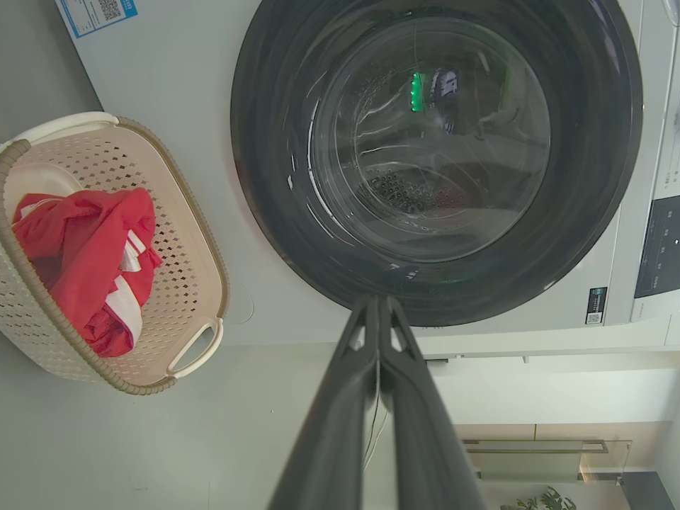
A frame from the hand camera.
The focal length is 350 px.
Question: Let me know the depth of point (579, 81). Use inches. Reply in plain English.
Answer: The distance from the camera to point (579, 81) is 13.7 inches.

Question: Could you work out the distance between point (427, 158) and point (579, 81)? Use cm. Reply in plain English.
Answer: Going straight from point (427, 158) to point (579, 81) covers 19.4 centimetres.

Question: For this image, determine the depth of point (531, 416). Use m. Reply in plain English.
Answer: Point (531, 416) has a depth from the camera of 3.442 metres.

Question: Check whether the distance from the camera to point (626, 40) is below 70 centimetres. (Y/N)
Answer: Y

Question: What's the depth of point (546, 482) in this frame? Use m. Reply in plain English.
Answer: In this image, the depth of point (546, 482) is roughly 3.544 metres.

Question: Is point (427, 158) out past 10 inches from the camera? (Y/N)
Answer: Y

